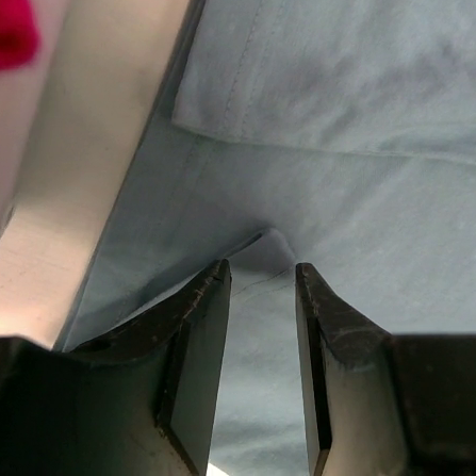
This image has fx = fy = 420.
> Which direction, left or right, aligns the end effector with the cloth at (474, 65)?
Right, no doubt.
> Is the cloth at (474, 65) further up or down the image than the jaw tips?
In the image, the cloth at (474, 65) appears further up.
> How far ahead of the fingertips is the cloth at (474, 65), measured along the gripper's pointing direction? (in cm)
Approximately 4.9 centimetres.
